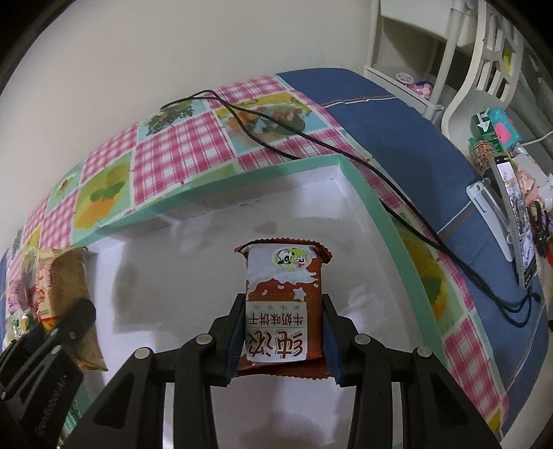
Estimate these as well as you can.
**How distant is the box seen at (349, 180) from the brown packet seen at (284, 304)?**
11.9 centimetres

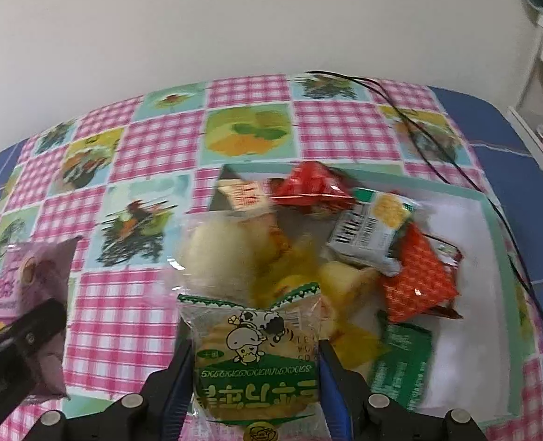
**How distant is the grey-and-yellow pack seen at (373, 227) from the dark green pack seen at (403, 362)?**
10.5 centimetres

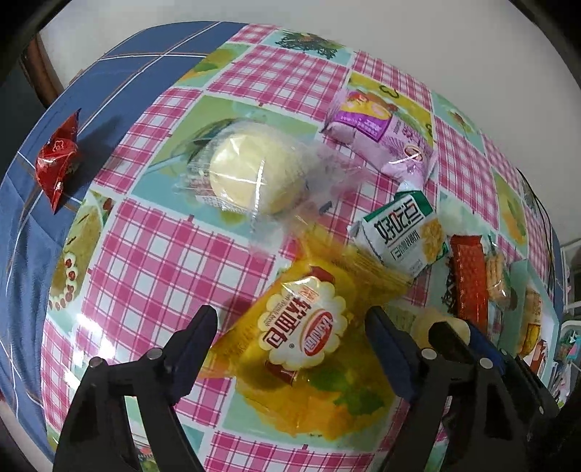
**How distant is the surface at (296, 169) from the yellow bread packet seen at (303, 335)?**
8.1 centimetres

